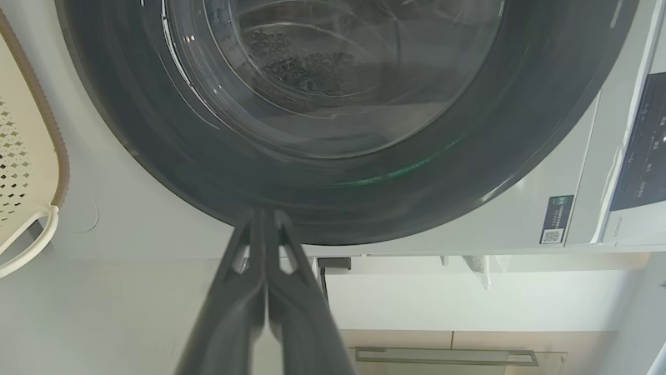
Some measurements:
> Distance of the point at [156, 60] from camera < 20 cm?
no
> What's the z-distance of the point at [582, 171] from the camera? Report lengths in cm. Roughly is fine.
48 cm
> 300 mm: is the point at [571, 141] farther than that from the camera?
yes
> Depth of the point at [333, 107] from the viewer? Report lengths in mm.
439 mm
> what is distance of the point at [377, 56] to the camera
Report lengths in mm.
419 mm
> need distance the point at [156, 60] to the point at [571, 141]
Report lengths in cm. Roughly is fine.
42 cm
